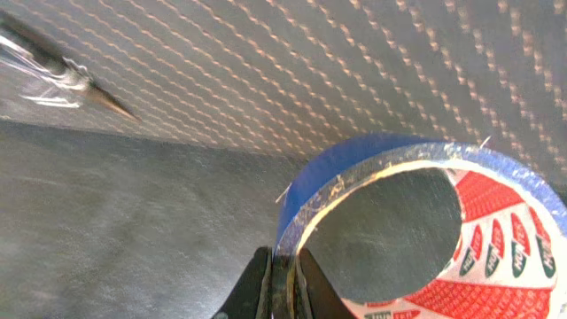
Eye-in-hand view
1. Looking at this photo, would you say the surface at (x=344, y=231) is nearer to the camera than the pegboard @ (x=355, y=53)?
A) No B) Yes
A
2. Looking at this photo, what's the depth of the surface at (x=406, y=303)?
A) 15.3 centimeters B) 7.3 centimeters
A
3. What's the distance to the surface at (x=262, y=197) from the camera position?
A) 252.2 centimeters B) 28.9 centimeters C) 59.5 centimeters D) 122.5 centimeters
B
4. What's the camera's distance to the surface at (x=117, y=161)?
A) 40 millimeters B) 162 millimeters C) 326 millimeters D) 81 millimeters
C
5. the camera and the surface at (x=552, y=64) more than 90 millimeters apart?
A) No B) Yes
B
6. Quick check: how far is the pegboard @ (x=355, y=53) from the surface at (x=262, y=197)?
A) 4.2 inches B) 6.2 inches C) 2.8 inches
B
